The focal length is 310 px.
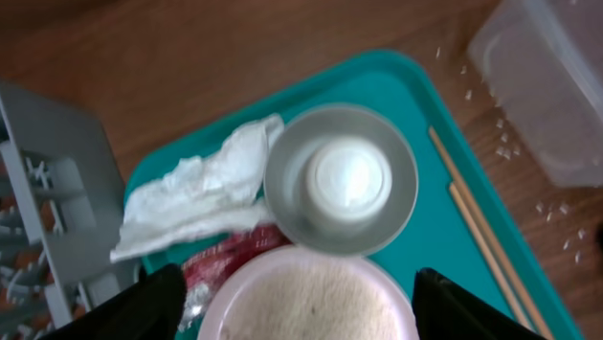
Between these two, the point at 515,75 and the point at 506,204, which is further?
the point at 506,204

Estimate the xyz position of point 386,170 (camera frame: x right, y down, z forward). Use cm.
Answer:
(5.6, 0.0, 20.7)

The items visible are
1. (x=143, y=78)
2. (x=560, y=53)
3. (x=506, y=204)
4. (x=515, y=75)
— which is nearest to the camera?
(x=560, y=53)

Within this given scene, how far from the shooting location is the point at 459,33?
0.318 metres

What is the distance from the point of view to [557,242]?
28.2 centimetres

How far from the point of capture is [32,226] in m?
0.190

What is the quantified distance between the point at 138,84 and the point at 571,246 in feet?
1.458

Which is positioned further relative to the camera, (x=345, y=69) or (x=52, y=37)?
(x=52, y=37)

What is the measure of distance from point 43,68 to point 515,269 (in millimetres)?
502

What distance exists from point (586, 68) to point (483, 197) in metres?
0.120

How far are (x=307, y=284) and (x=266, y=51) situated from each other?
23.0cm

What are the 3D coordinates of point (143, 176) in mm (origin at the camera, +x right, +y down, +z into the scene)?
(-147, 6, 286)

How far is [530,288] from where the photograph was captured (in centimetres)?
26.8

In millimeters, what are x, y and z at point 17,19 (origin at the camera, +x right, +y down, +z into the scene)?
(-303, -161, 329)

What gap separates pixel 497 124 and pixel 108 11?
41.9cm

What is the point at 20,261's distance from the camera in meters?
0.277

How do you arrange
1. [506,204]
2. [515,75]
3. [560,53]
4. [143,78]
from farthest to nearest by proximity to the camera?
[143,78]
[506,204]
[515,75]
[560,53]

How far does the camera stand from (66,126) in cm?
25.6

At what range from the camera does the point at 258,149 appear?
272 mm

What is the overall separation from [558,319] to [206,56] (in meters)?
0.401

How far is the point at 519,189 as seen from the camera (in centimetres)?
29.1

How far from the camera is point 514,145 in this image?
298mm
